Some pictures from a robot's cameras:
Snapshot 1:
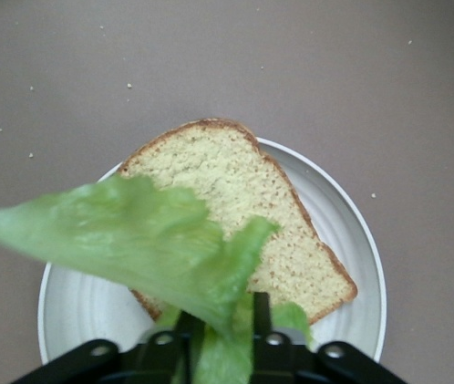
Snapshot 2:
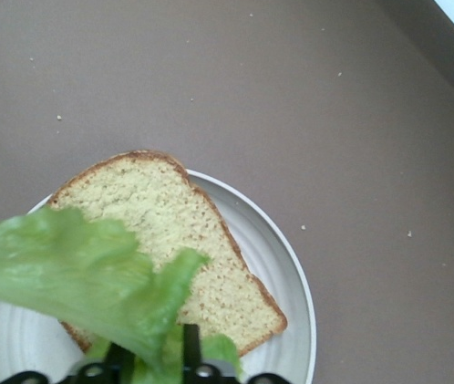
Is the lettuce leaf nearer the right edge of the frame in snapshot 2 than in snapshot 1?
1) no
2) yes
1)
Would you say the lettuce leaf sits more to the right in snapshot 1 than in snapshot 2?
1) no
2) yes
2)
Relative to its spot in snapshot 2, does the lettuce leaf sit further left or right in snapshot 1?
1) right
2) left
1)
